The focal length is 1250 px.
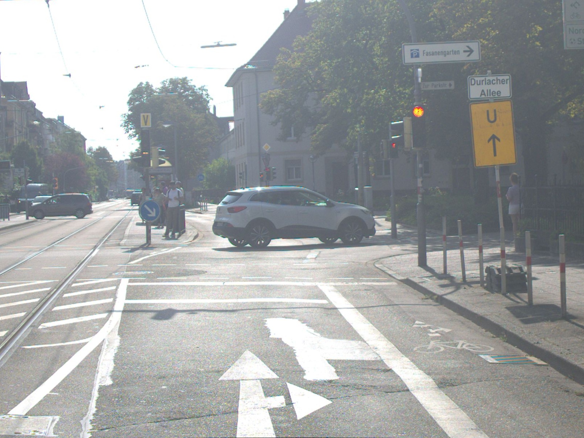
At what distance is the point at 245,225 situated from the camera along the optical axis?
107 ft

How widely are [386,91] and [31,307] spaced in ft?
94.4

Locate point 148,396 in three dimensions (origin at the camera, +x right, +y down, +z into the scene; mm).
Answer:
(-1090, 1347, 9524)

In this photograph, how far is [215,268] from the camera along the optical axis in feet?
80.3

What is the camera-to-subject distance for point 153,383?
10092 millimetres

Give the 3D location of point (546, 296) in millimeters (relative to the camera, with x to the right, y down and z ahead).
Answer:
(3370, 1024, 16594)

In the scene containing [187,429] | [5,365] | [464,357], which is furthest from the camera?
[464,357]

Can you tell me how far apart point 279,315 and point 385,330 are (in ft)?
6.55

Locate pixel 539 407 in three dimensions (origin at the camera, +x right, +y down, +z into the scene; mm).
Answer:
(1797, 1360, 9109)

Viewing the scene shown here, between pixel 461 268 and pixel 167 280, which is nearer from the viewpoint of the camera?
pixel 167 280

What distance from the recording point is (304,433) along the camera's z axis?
809cm

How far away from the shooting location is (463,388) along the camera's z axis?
394 inches

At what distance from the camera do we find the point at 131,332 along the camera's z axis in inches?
540

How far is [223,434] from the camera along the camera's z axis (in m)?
8.12

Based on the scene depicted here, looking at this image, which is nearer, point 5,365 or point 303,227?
point 5,365

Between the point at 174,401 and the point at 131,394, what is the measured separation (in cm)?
49

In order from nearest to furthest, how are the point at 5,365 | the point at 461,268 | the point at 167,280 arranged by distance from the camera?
the point at 5,365, the point at 167,280, the point at 461,268

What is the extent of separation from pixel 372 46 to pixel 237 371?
112ft

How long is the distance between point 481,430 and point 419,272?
14505 mm

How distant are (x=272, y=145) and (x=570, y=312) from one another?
64568 mm

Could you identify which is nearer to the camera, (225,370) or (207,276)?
(225,370)

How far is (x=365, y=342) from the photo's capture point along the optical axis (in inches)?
512

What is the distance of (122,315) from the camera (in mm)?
15486
